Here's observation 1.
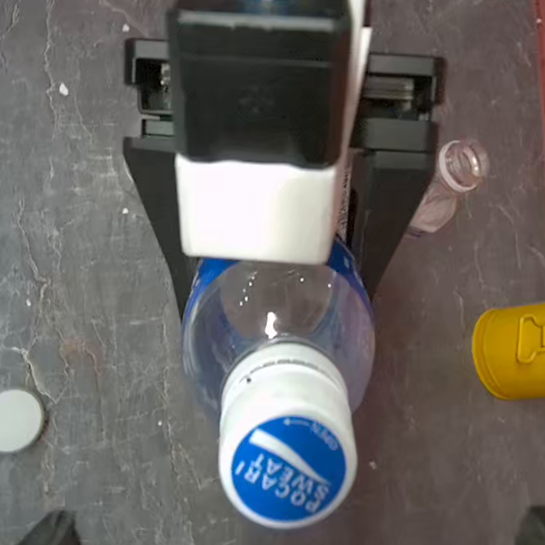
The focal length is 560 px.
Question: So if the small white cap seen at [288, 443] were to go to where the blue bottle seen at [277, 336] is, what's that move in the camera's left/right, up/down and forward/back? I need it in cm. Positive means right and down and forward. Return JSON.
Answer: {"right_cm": 0, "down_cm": -2, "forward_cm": 3}

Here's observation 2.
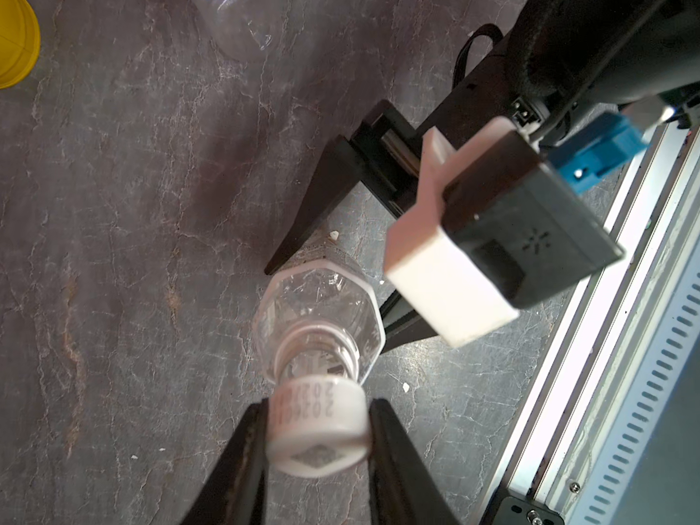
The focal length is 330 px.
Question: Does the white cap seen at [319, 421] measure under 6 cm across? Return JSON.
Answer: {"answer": true}

